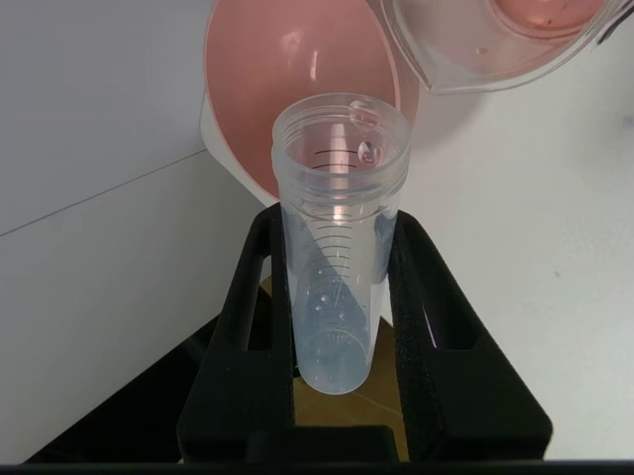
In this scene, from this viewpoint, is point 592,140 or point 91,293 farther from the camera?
point 91,293

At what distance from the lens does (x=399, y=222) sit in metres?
0.119

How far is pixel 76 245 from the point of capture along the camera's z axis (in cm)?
40.4

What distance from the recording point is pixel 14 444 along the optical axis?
0.531 metres

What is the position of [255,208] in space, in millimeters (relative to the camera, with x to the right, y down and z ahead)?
(-97, -46, 662)

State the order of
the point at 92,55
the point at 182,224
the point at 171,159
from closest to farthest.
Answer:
the point at 92,55 → the point at 171,159 → the point at 182,224

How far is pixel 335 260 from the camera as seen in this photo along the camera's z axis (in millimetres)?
112

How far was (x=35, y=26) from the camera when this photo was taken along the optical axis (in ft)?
0.817

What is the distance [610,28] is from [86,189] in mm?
389

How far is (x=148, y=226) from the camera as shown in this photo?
477mm

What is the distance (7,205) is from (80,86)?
0.111 meters

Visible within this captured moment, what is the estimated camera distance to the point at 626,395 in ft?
0.954

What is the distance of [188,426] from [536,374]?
32.9 cm

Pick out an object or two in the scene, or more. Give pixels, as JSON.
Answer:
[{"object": "clear test tube", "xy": [338, 245]}]

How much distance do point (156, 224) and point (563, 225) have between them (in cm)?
40.4

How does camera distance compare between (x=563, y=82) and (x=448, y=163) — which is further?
(x=448, y=163)

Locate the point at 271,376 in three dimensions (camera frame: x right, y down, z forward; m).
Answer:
(-0.008, 0.025, 0.075)

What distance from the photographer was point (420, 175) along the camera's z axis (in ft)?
1.029
